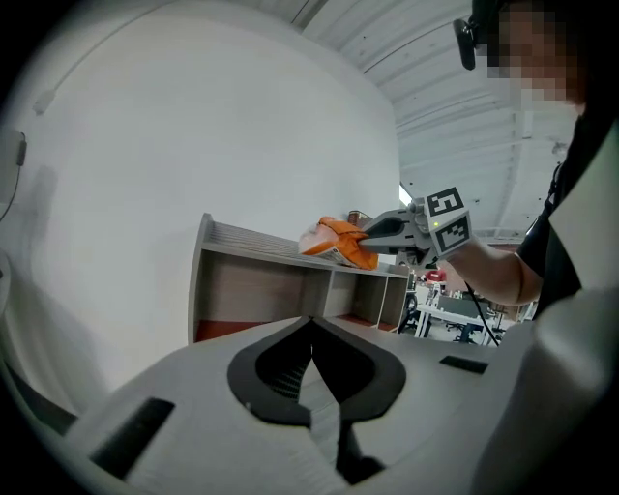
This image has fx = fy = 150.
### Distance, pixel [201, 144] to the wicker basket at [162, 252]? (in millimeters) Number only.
not in this picture

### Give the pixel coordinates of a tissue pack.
[338, 241]

